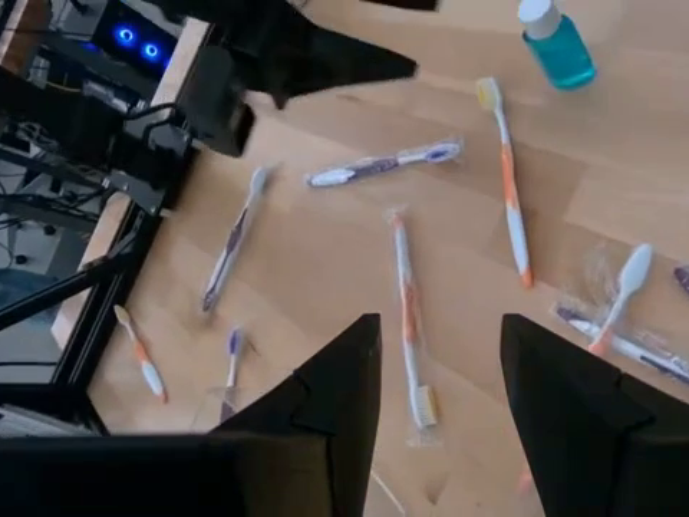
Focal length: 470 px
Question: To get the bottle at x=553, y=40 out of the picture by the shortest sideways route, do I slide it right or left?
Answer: right

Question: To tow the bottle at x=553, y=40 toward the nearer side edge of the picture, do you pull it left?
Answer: no

